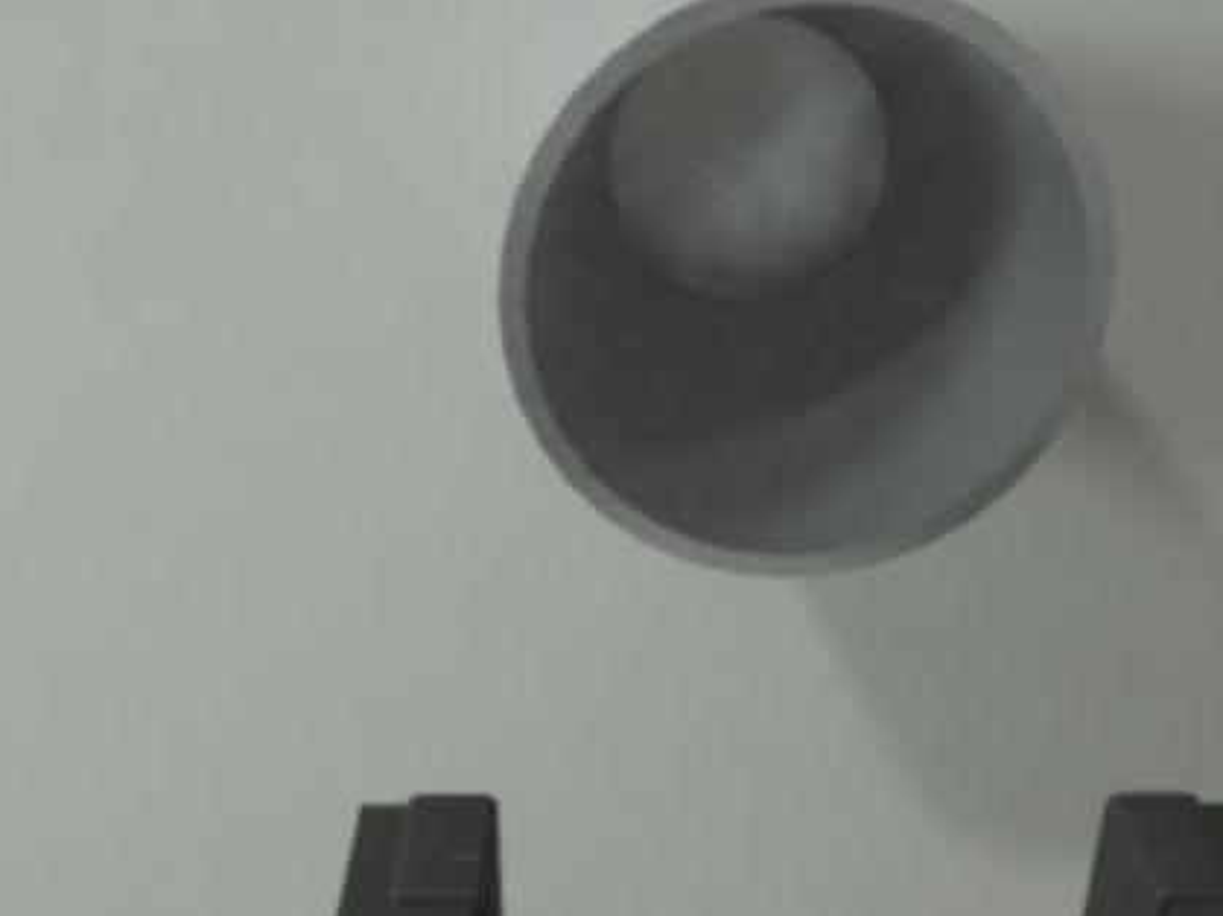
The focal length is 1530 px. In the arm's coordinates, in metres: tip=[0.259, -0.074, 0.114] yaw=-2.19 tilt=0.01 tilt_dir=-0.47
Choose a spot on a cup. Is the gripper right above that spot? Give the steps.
Cup: pixel (807, 275)
Where the gripper would land: (716, 469)
Gap right in the picture ~ 0.012 m
Gap up in the picture ~ 0.036 m
Picture right, in the arm's axes = (cos(yaw), sin(yaw)) = (cos(-2.19), sin(-2.19)) = (-0.580, -0.814)
Picture up, in the arm's axes = (-sin(yaw), cos(yaw)) = (0.814, -0.580)
Move = gap right * picture right + gap up * picture up = 0.012 * (-0.580, -0.814) + 0.036 * (0.814, -0.580) = (0.022, -0.031) m
New position = tip + move = (0.259, -0.074) + (0.022, -0.031) = (0.281, -0.105) m
Length of the move = sqrt(0.022**2 + (-0.031)**2) = 0.038 m
Lined up (within 0.02 m)? 0.038 >= 0.02, so no
